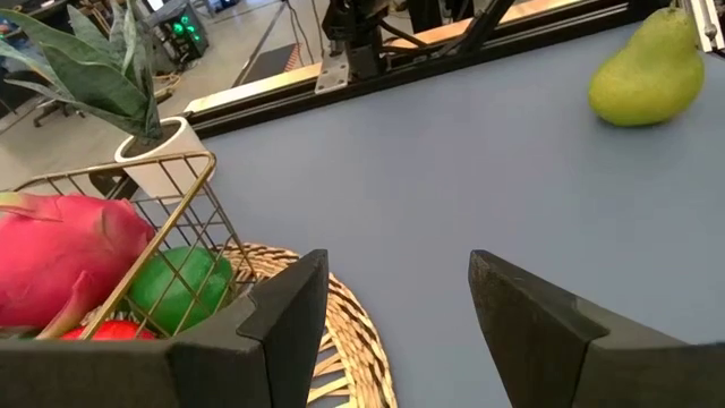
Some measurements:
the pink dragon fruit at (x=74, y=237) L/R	Left.
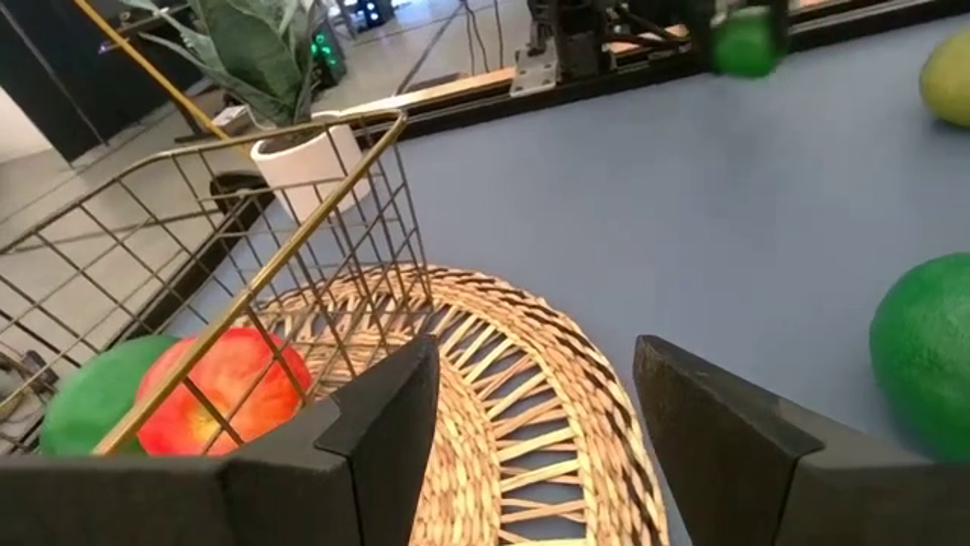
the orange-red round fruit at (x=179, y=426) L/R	Left.
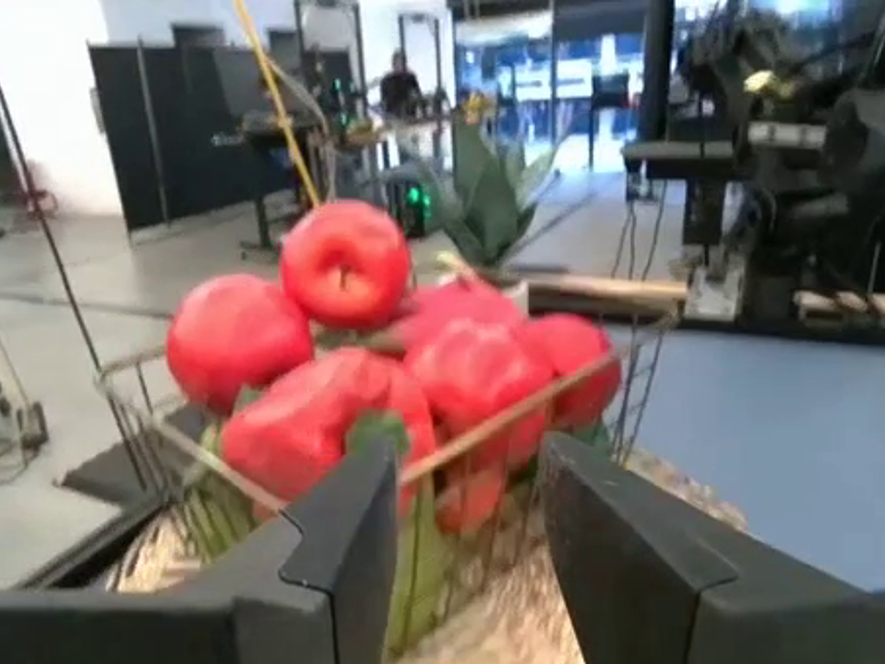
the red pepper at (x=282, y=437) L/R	Left.
